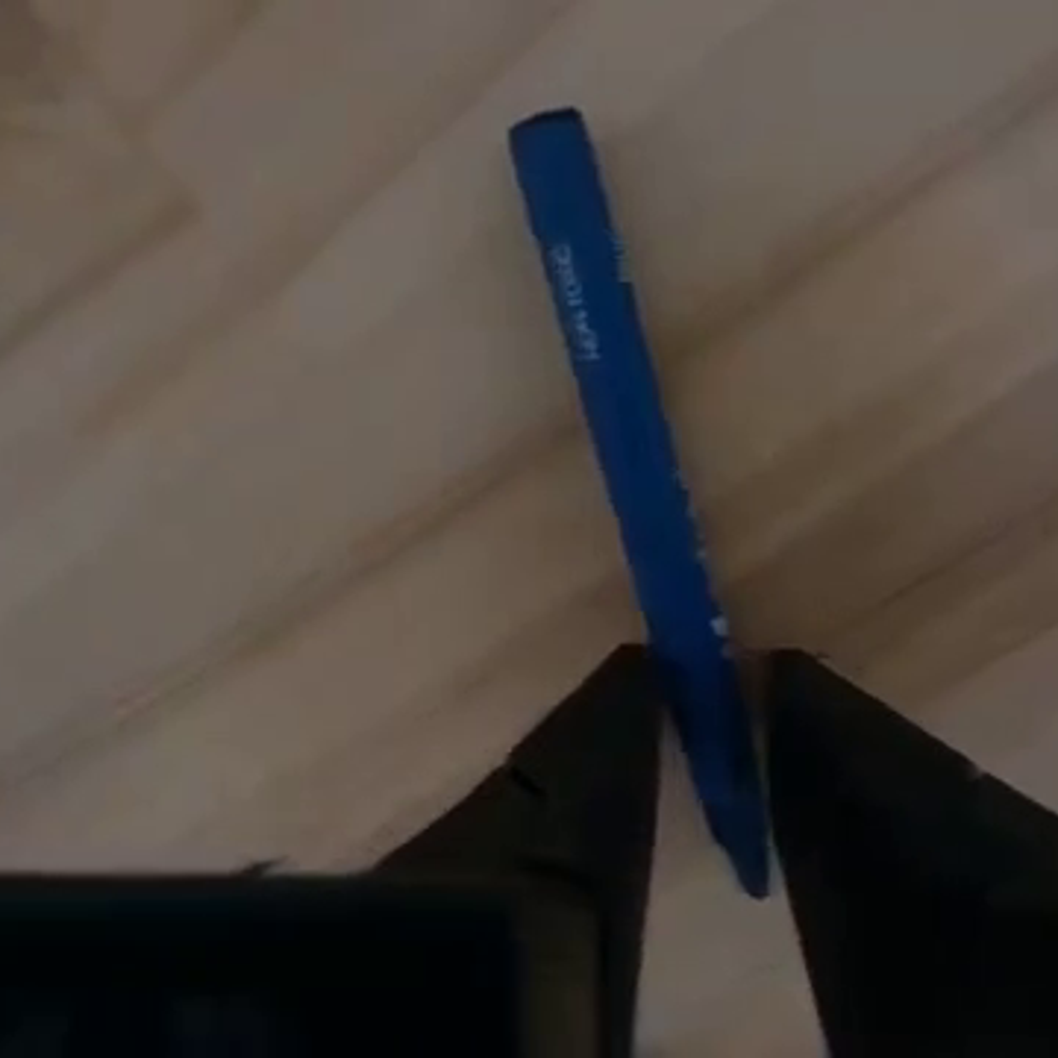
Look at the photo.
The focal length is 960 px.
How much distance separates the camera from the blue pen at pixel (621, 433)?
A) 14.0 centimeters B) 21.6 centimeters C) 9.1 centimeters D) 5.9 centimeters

C) 9.1 centimeters

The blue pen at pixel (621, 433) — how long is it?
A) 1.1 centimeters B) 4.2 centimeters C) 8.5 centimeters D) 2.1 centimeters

C) 8.5 centimeters

